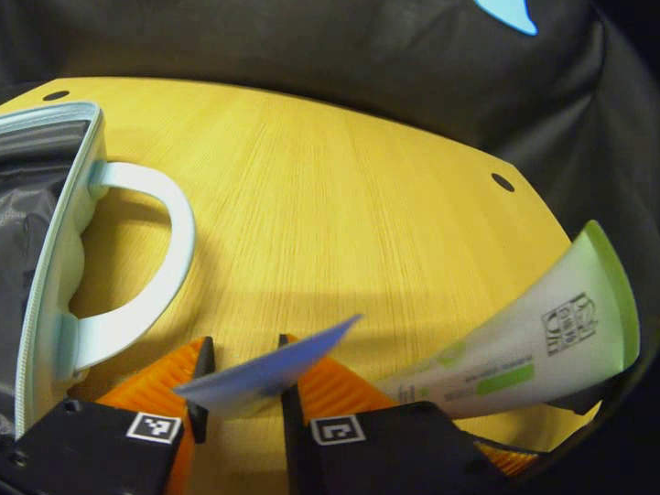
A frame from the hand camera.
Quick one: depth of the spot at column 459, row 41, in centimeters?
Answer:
33.3
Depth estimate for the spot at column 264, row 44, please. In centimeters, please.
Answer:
35.0
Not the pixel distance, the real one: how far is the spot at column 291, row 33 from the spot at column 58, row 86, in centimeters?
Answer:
50.6
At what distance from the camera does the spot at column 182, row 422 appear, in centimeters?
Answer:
6.6
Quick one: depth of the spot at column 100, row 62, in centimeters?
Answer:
33.3
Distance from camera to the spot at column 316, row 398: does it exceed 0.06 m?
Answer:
Yep
